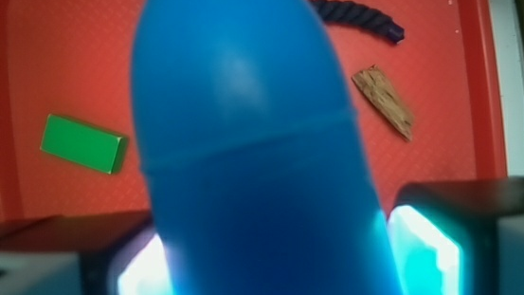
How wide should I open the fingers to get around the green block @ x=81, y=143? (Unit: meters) 0.031m
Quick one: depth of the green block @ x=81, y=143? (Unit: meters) 0.232m
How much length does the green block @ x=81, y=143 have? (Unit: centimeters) 6.5cm
